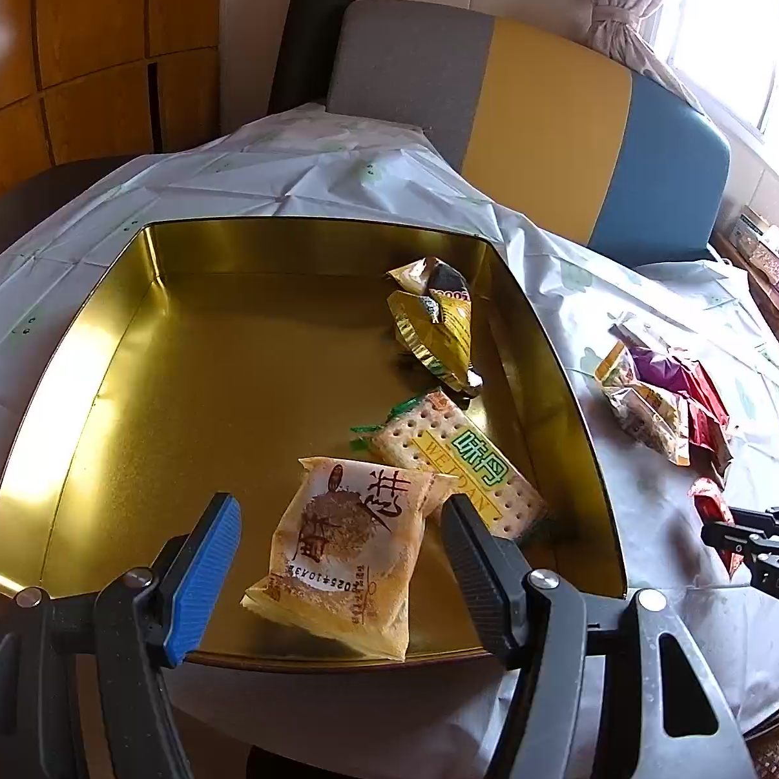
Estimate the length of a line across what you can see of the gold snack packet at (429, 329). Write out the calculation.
True span ≈ 4.5 cm
Opposite edges: (396, 334), (470, 324)
Span in pixels = √((470 - 396)² + (334 - 324)²) = 75 px
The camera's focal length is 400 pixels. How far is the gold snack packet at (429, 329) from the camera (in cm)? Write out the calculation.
Distance = focal length · true span / span in pixels = 400 · 4.5 / 75 = 24.0 cm
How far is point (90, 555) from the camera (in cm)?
16.1
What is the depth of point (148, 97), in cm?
78.3
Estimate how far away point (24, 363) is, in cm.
23.5
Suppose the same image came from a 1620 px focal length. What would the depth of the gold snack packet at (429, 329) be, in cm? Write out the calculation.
Distance = focal length · true span / span in pixels = 1620 · 4.5 / 75 = 97.2 cm
